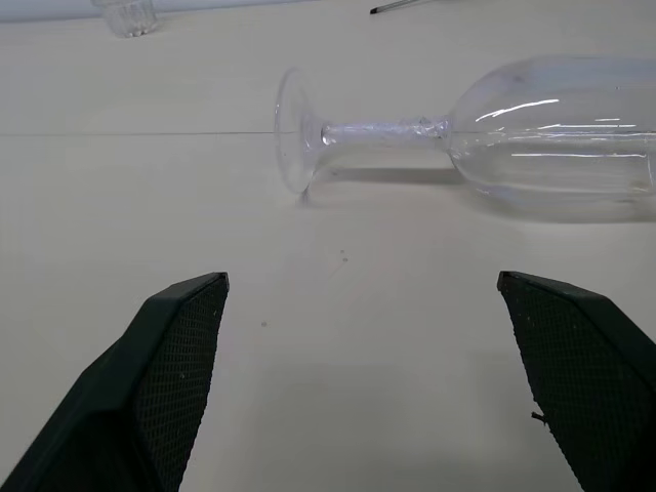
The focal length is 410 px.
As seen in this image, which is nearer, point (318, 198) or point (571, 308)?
point (571, 308)

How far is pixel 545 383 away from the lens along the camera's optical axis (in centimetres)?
8.3

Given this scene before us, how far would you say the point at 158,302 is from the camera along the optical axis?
75 millimetres

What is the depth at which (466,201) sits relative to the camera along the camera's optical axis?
0.688 feet

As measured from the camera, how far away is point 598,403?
67mm

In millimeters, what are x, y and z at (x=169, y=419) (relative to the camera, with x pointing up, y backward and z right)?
(-30, -66, -25)

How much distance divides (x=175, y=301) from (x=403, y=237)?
0.483ft

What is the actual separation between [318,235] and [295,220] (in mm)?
17

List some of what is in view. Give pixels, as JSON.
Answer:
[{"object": "wine glass", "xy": [481, 132]}]

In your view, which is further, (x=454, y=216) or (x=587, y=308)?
(x=454, y=216)

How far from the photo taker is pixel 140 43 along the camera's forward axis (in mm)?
509

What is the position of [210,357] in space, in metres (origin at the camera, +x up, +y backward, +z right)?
(-0.026, -0.089, -0.025)

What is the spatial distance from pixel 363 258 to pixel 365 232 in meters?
0.017

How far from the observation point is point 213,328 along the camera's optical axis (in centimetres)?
9.3

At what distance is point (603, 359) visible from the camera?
0.219ft

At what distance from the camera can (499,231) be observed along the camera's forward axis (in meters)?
0.196

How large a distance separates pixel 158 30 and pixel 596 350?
61.4cm
